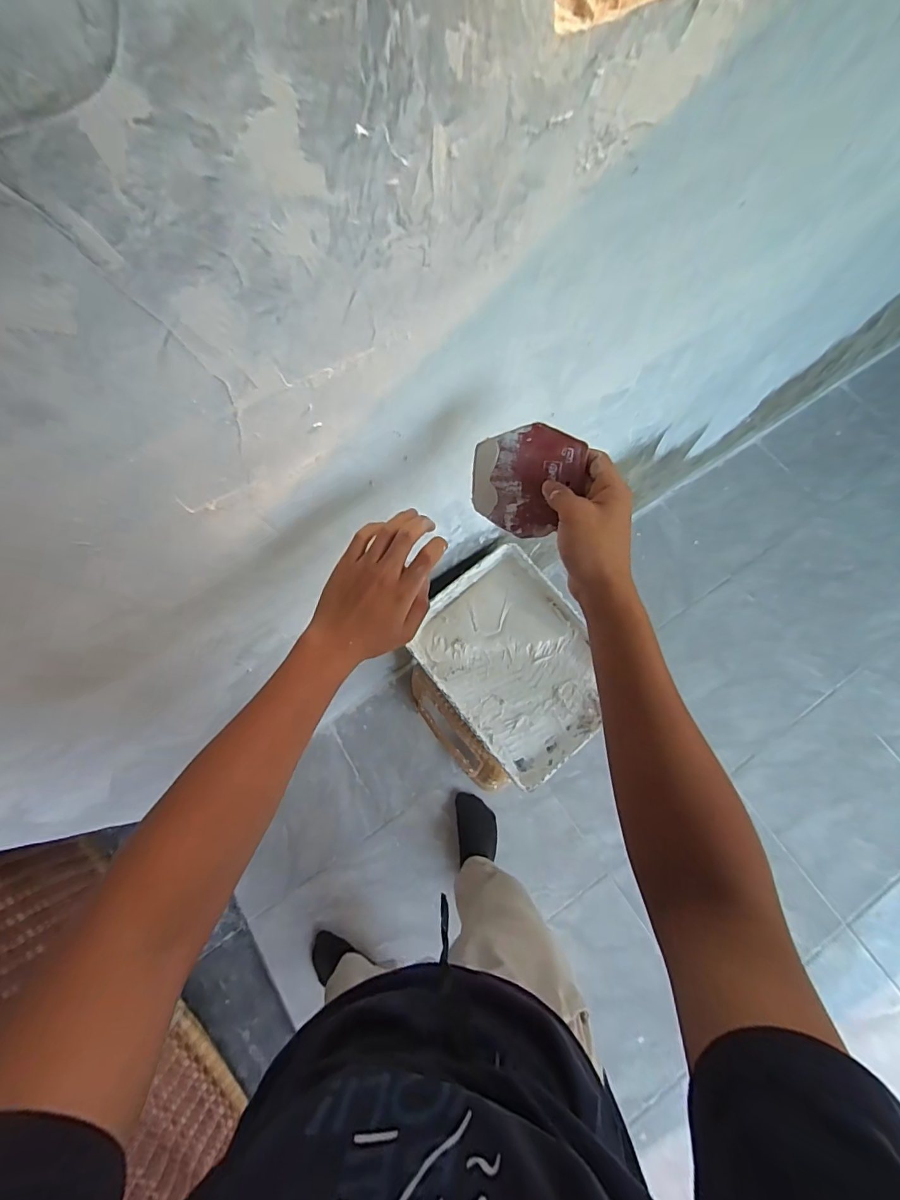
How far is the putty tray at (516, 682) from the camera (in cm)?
85.2
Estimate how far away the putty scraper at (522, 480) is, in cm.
42.1
